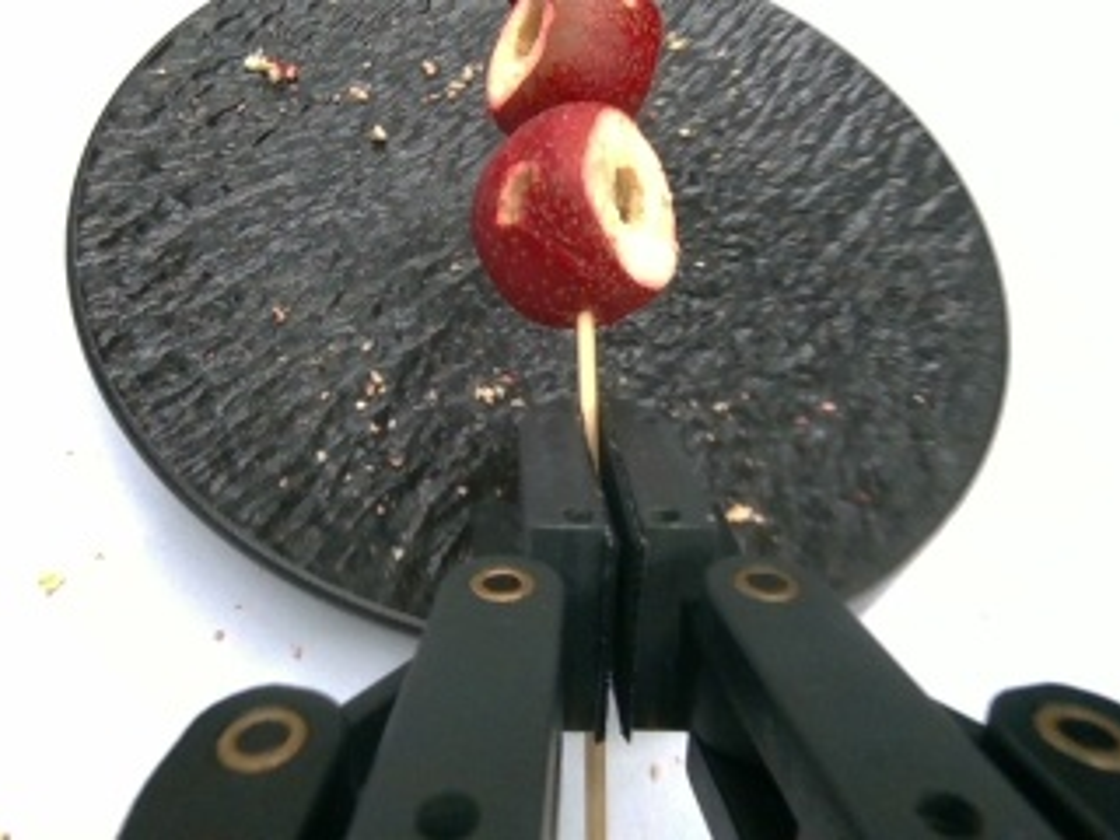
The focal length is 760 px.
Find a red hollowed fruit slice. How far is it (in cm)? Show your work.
Position in the image: (575, 218)
Endpoints: (526, 122), (623, 316)
Size in the image = √((623 − 526)² + (316 − 122)²) = 217 px
Physical size ≈ 2.6 cm
Depth = focal length × physical size ÷ size in the image = 760 × 2.6 ÷ 217 = 9.1 cm
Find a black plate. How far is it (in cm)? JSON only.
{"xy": [323, 372], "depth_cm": 15.2}
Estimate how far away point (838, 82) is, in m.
0.21
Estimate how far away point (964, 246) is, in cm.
18.1
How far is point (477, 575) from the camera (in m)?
0.07
